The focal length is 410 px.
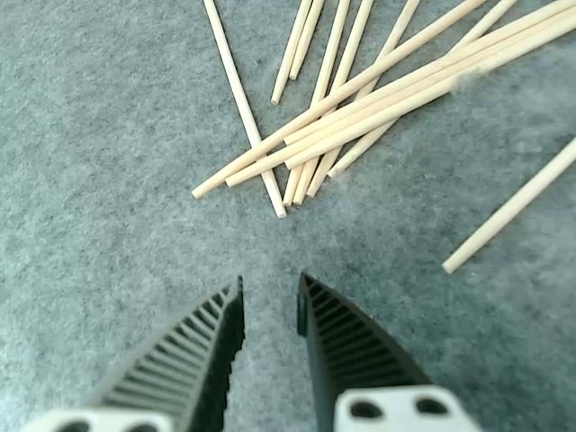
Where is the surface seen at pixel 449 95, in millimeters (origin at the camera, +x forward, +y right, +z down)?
(154, 63, -44)

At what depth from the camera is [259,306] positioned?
14.6 centimetres

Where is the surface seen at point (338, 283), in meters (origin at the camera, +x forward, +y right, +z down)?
(0.141, 0.020, 0.025)

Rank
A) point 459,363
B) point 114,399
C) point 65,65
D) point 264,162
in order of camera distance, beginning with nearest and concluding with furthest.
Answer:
point 114,399, point 459,363, point 264,162, point 65,65

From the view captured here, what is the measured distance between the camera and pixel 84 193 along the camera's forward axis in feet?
0.623

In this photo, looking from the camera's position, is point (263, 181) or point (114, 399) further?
point (263, 181)

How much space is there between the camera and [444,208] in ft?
0.459

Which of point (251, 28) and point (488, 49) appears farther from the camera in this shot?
point (251, 28)

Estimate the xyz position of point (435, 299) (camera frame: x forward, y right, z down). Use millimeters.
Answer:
(130, 49, 28)

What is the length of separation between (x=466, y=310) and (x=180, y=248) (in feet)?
0.348

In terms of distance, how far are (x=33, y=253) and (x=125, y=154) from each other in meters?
0.061

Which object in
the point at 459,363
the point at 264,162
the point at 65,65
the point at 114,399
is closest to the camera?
the point at 114,399

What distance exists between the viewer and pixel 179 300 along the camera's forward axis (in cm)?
15.7

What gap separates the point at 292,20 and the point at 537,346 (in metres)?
0.161

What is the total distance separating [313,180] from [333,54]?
0.059m

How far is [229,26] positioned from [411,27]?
8.4cm

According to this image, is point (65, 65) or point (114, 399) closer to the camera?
point (114, 399)

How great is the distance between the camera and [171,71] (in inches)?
7.89

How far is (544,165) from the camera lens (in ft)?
0.459

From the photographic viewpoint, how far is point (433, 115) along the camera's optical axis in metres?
0.154

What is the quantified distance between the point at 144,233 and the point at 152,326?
0.127 ft

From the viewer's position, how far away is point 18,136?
0.218 metres

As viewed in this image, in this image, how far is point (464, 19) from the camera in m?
0.162
